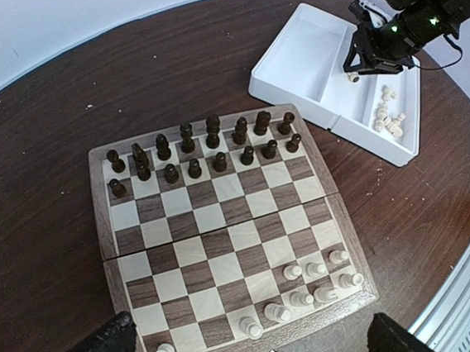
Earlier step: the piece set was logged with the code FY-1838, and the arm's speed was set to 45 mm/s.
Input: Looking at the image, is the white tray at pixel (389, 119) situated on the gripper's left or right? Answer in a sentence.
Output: With the gripper as reference, the white tray at pixel (389, 119) sits to the right.
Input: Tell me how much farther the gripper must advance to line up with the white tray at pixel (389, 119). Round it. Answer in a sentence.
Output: The approach depth from the fingertips to the white tray at pixel (389, 119) is about 0.36 metres.
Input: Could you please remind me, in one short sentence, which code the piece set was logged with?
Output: The piece set was logged with the code FY-1838.
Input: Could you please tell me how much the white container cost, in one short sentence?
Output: I'm sorry, but I can't tell from the photo how much it cost.
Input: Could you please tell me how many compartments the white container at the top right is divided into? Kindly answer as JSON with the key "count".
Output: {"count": 2}
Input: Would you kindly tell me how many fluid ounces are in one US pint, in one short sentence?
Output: One US pint contains 16 US fluid ounces.
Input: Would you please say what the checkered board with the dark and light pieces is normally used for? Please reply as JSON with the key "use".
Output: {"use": "playing chess"}
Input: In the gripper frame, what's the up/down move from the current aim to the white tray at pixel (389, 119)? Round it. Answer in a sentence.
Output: Relative to where the jaws point in the wrist view, the white tray at pixel (389, 119) is 0.02 metres up.
